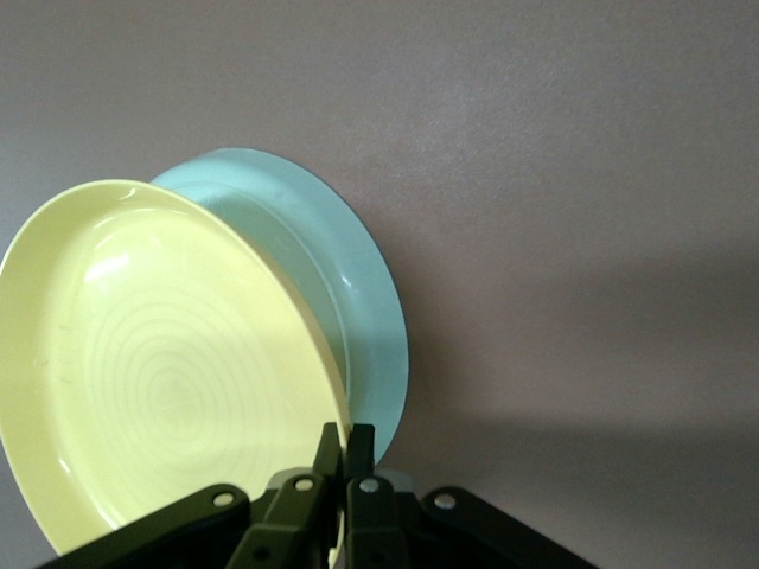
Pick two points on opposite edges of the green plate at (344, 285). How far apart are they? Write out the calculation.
True size ≈ 14.4 cm
Edge pixels: (215, 150), (407, 389)
Size in pixels = sqrt((407 - 215)^2 + (389 - 150)^2) = 307 px
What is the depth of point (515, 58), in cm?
15.9
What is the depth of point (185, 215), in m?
0.17
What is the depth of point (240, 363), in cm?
18.2
